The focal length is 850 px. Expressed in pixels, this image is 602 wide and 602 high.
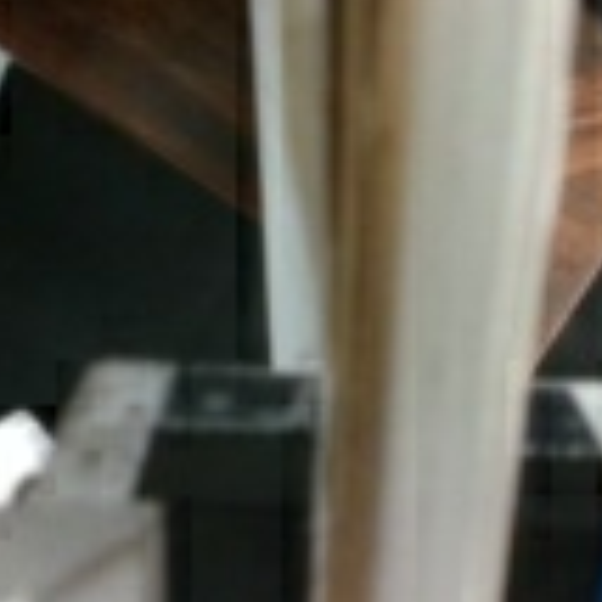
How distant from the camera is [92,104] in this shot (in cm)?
37.7

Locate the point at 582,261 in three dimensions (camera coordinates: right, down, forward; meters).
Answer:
(0.123, -0.017, 0.371)

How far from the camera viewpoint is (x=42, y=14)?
373 millimetres

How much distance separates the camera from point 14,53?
376 mm

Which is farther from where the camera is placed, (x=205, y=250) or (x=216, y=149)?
(x=205, y=250)

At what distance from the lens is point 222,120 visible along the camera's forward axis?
0.375 m

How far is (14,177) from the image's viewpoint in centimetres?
56.5

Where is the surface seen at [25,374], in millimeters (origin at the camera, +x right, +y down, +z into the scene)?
(-188, 50, 592)

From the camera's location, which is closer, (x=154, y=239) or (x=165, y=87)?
(x=165, y=87)

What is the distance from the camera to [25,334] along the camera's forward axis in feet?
1.926

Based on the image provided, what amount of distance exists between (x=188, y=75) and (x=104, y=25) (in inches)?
1.60

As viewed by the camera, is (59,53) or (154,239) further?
(154,239)

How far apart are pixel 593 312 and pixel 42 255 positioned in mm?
402

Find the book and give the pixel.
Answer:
(430,165)

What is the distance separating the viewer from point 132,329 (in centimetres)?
58.0

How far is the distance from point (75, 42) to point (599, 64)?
0.222 meters

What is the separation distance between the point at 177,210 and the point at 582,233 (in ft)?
0.925

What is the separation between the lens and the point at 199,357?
1.907 ft
